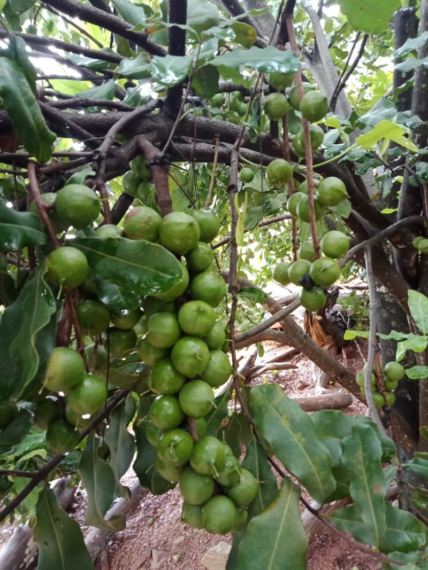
More than 100 mm wide: is that true of the cluster of green nuts located at column 388, row 383? Return JSON.
=> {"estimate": false}
Can the hand, opened 50 mm, get around the green unripe fruit located at column 63, row 369? Return JSON.
=> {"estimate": true}
how long is the thing, the twig located at column 213, row 174
Answer in millimeters. A rough figure will do. Return JSON.
=> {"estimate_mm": 68}
Can you tell how far the cluster of green nuts located at column 388, row 383 is from the camera? Answer in millimeters. A rough figure will do. Return JSON.
=> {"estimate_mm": 690}
I'd like the real length of the green leaf located at column 366, row 478, please. Answer in millimeters. A rough figure will do. Return JSON.
=> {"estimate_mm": 110}
which one is more distant the twig located at column 213, row 174 or the green unripe fruit located at column 63, row 369
Return JSON.
=> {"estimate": "twig"}
